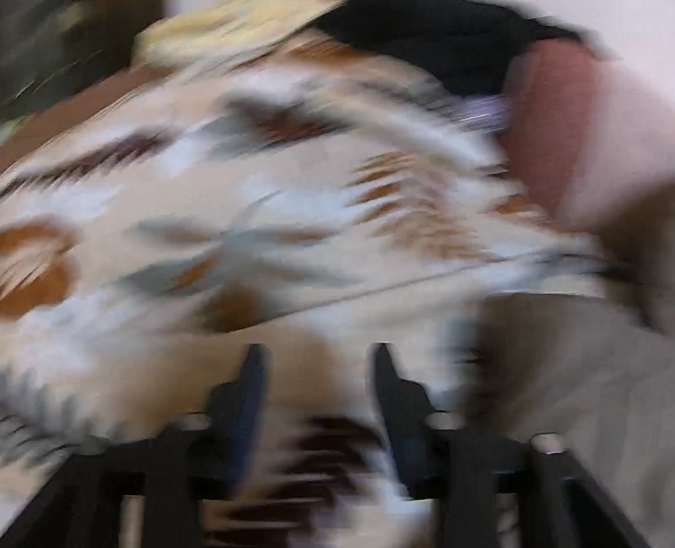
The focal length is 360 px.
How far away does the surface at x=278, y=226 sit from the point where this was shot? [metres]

0.274m.

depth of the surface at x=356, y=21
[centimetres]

44.5cm.

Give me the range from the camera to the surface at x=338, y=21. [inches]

17.9in.

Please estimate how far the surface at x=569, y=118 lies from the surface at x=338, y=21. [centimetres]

36.8cm.

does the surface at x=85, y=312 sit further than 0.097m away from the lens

Yes.

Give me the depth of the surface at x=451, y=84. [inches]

16.2in.

